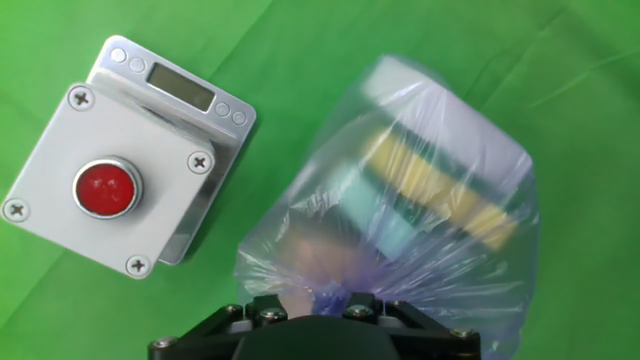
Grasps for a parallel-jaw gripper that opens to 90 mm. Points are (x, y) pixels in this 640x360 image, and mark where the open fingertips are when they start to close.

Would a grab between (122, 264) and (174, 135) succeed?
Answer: No

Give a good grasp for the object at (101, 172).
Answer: [[75, 141], [145, 228]]

